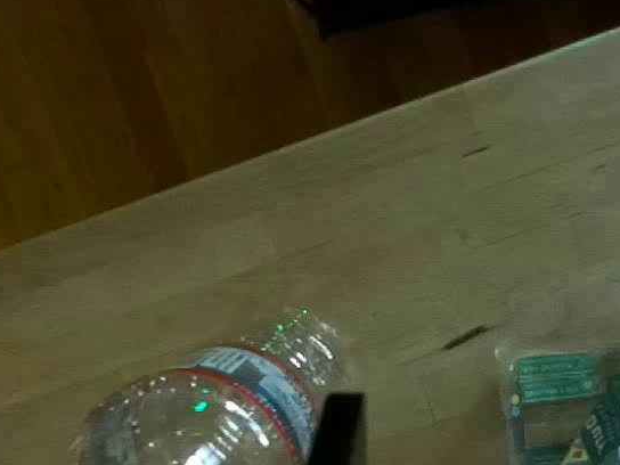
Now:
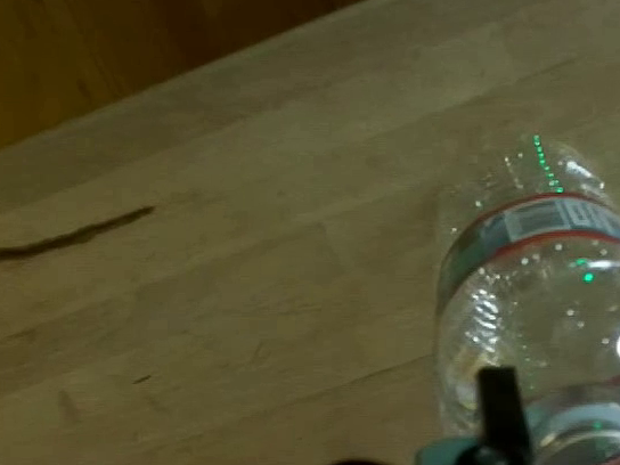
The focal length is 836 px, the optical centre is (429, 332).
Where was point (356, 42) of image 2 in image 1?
[148, 225]
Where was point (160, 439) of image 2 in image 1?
out of view
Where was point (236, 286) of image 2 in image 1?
[46, 422]
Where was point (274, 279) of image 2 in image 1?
[78, 418]
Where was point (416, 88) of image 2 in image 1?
[197, 262]
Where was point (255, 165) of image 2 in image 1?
[66, 320]
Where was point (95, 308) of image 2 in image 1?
out of view
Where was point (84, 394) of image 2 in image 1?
out of view
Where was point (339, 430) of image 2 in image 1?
out of view
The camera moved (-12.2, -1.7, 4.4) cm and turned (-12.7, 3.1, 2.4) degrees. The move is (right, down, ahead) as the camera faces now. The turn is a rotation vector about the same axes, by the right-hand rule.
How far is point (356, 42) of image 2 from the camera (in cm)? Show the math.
Same point in image 1: (148, 225)
Lens distortion: small
With the camera's turn undone = (148, 225) rotated by (12.7, -3.1, -2.4) degrees = (71, 38)
Shift in x = 71 - 356 = -285 px
Pixels from centre = 71 - 429 = -358 px
Depth = (focal length * move right - pixels from centre * move ahead) / shift = (836 * (-12.2) - (-358) * 4.4) / (-285) = (-10199.2 - (-1575.2)) / (-285) = -8624 / (-285) = 30.3 cm
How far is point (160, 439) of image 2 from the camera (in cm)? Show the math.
Same point in image 1: out of view, so can't triangulate
Depth by eye ~ 36.5 cm
